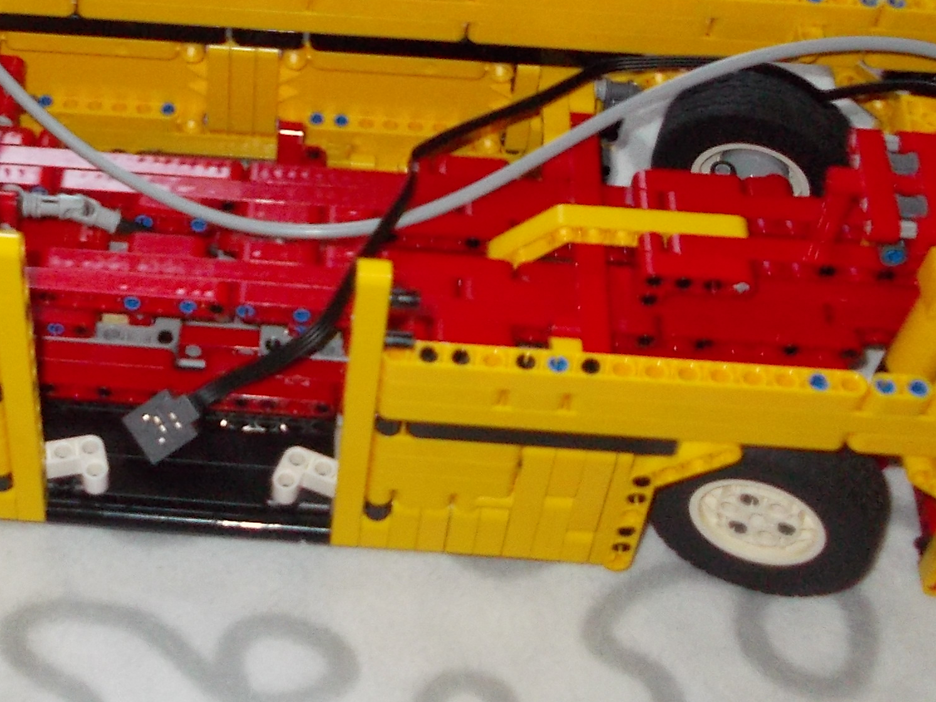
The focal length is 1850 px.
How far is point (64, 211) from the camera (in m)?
0.537
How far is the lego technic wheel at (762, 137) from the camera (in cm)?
59.2
